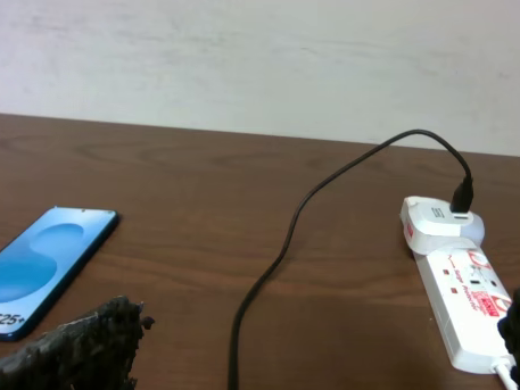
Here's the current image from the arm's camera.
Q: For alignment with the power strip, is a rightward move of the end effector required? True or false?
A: true
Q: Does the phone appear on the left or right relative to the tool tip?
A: Confirmed: left.
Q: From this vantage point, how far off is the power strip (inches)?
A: Around 11.5 inches.
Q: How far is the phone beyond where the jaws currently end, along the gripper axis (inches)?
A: Roughly 5.9 inches.
